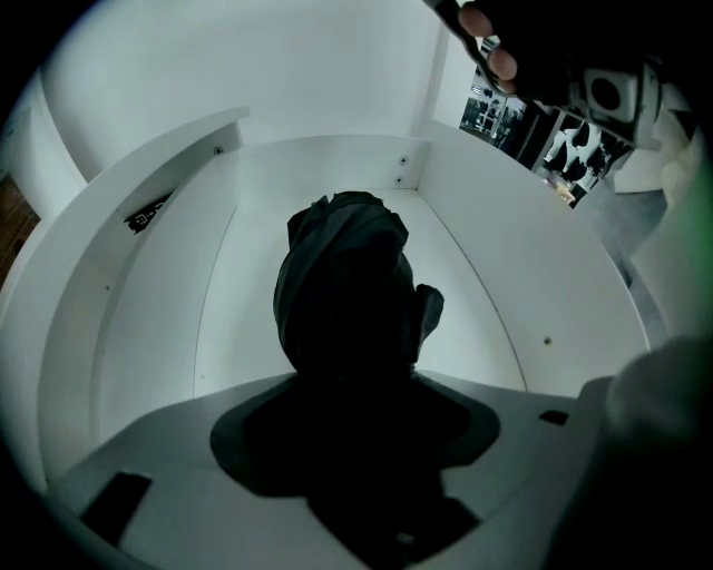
Question: Tell me how far into the scene point <452, 357> sits, measured from the camera.
Answer: About 132 millimeters

Question: Relative to point <436, 335>, how far back does point <341, 182> sit?
Answer: About 77 millimeters

Question: What is the depth value of point <260, 174>?
Answer: About 188 millimeters

Question: How far back from the lens is point <505, 207>?
Answer: About 124 millimeters

Question: How far into the scene is point <422, 194>, counting from the camera?
Answer: About 235 millimeters

Question: Let me know whether point <487, 360> is farther from the camera than 90 millimeters. Reply YES or NO.
Answer: YES

